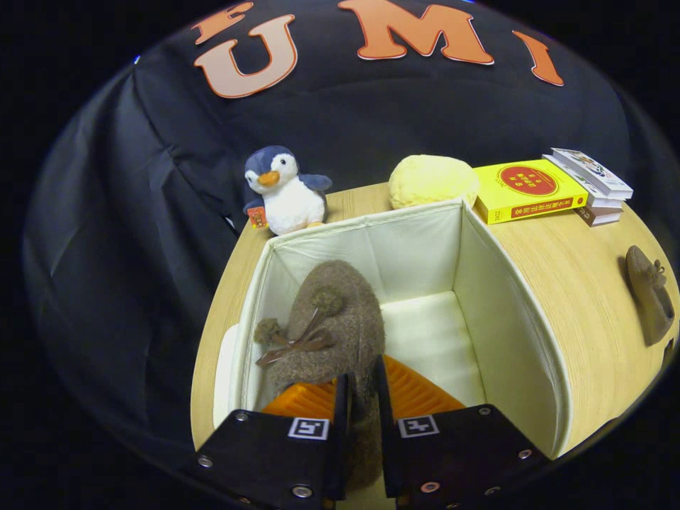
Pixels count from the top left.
the plush penguin near [282, 190] z-depth: 0.411 m.
point-to-point distance the open cream fabric storage box near [508, 311]–the plush penguin near [282, 190]: 0.406 m.
distance camera to the brown fuzzy shoe near [331, 322]: 0.146 m.
the yellow fluffy ball near [431, 181] depth (from camera): 0.331 m.
measured distance the brown fuzzy shoe near [331, 322] to pixel [524, 123]: 0.784 m.
nearer to lens (the yellow book near [527, 190] / the open cream fabric storage box near [508, 311]): The open cream fabric storage box.
